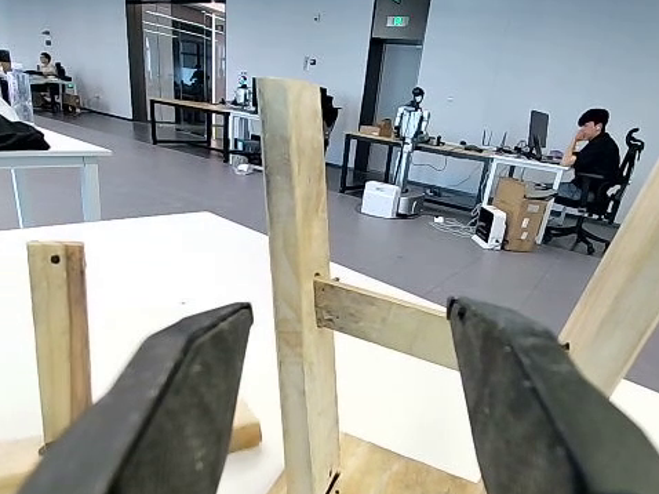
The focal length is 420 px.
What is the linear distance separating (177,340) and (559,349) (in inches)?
2.59

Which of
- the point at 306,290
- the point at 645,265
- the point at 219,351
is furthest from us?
the point at 306,290

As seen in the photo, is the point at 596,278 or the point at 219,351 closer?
the point at 219,351

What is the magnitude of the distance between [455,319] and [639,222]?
0.338ft

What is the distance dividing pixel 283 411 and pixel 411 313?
0.079 metres

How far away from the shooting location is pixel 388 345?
0.194 m

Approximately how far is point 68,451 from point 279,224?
12.8 centimetres

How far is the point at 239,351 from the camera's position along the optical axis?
0.092 metres

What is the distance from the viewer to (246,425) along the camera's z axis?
10.86 inches

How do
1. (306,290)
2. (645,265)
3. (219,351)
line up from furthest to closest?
(306,290) > (645,265) > (219,351)

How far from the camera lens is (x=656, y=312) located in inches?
5.45

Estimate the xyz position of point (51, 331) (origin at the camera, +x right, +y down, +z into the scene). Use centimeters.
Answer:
(-12.3, 3.8, 19.6)

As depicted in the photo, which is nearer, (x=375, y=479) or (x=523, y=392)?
(x=523, y=392)

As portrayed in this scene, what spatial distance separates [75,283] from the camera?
0.193m

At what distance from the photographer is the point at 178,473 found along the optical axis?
0.066 m

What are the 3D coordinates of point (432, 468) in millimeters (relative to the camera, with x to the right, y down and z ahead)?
(62, 133, 242)

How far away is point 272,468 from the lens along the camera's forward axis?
0.873ft

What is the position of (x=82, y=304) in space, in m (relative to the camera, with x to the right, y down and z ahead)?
(-0.111, 0.026, 0.197)

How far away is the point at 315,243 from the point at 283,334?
0.044m

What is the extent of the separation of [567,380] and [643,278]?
0.108 metres

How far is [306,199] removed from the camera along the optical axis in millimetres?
178

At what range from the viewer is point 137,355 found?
0.237 feet

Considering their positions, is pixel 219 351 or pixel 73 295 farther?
pixel 73 295
